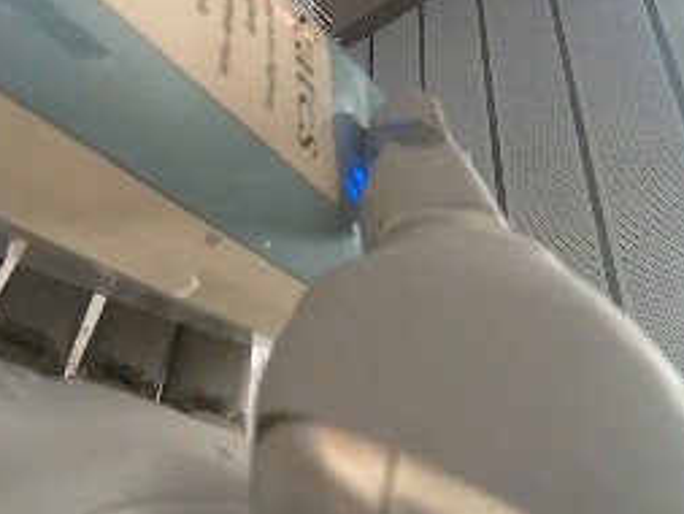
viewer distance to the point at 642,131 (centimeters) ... 143.6
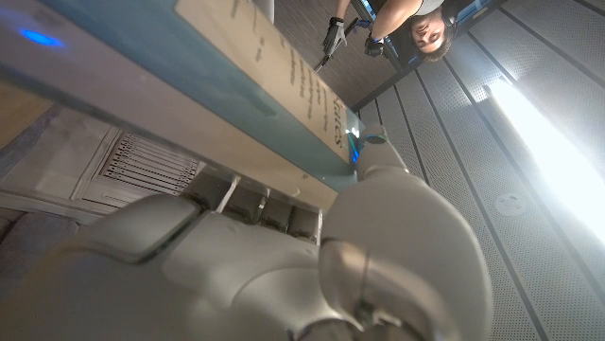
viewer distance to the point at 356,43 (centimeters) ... 181.0
